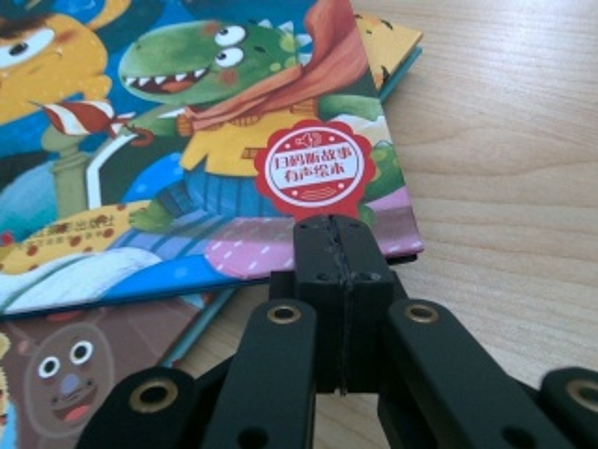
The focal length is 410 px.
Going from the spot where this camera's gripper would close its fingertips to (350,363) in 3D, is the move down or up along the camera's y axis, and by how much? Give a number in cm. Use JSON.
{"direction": "down", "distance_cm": 1.9}

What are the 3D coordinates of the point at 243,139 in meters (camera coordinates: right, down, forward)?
(-0.019, -0.029, 0.138)

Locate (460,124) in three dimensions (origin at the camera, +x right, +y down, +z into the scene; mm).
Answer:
(66, -41, 166)

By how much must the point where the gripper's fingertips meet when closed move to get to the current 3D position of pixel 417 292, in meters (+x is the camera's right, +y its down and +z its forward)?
(0.032, 0.016, 0.022)

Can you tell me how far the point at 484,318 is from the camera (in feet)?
0.419

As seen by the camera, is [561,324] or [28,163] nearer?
[561,324]

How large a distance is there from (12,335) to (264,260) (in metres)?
0.087

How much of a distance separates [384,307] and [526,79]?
0.495 ft

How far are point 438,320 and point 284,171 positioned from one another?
0.075 metres

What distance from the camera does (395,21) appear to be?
0.669 feet

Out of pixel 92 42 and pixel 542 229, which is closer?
pixel 542 229

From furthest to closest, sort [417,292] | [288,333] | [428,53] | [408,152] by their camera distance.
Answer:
[428,53], [408,152], [417,292], [288,333]

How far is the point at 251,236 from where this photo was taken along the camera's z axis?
10.2cm

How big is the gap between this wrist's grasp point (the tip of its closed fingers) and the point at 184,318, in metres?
0.046

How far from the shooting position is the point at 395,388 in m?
0.070

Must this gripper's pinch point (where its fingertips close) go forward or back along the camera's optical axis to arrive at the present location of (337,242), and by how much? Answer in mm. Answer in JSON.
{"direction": "back", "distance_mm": 24}

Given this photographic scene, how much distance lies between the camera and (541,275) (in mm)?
132

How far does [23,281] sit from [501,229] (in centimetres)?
15.6

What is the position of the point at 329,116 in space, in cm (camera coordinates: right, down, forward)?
(1.0, -3.7, 13.8)

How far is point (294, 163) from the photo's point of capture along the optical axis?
0.131 m

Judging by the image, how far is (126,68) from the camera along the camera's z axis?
16.3cm

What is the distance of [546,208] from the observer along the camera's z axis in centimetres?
14.3

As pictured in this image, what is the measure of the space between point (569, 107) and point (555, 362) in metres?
0.103

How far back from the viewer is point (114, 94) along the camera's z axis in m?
0.156

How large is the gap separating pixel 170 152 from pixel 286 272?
0.230 feet

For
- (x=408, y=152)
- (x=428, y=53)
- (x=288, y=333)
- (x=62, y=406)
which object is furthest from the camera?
(x=428, y=53)
